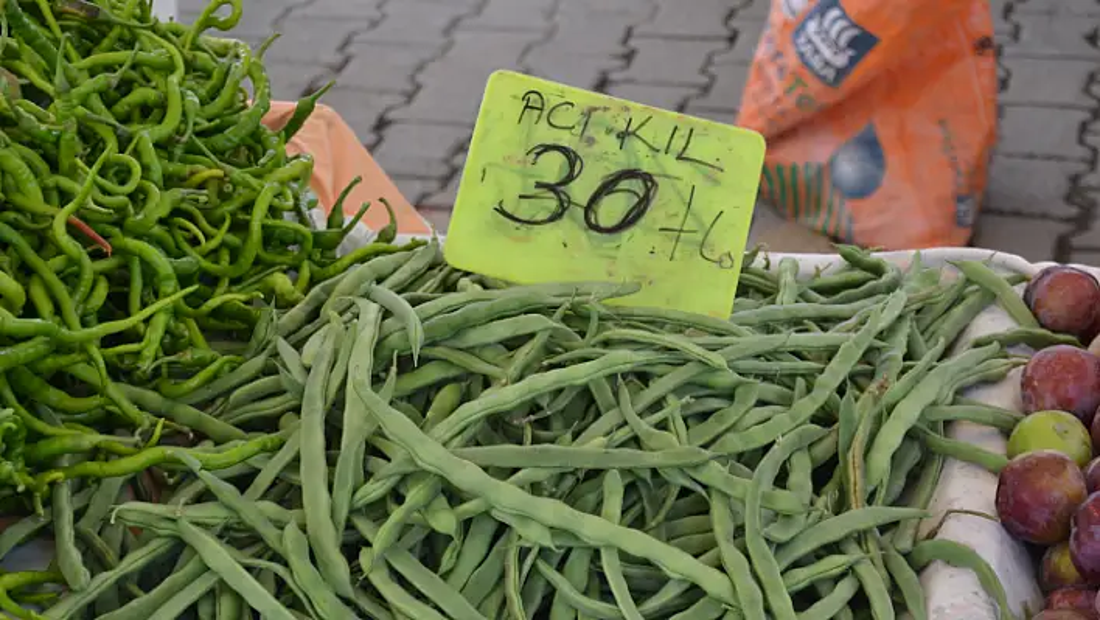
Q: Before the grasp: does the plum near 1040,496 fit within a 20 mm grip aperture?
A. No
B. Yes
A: A.
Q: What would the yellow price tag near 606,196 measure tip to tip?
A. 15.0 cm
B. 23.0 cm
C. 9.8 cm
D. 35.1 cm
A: A.
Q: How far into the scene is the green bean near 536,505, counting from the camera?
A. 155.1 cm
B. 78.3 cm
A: B.
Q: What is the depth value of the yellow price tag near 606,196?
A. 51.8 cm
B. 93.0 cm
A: B.
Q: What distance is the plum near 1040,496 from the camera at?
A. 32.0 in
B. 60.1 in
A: A.
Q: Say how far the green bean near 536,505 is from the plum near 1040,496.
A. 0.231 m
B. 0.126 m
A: A.
